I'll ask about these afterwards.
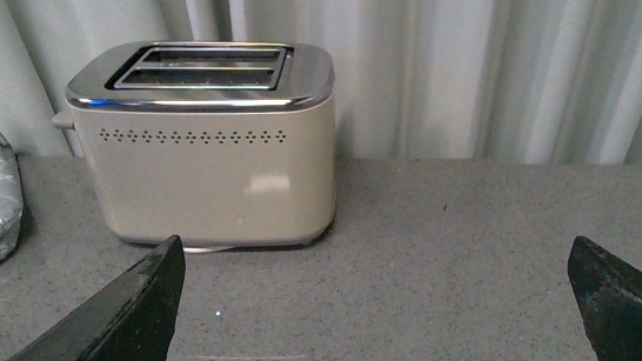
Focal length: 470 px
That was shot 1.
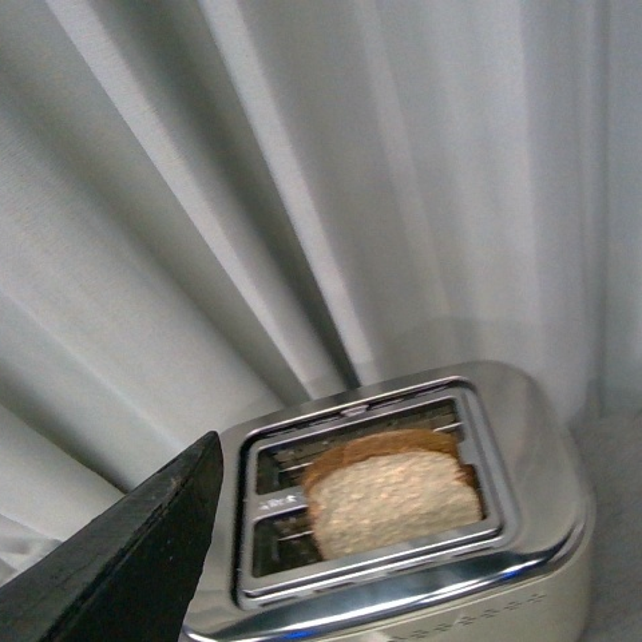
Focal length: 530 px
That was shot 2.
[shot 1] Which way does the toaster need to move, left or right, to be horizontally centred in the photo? right
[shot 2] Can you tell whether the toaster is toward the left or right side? right
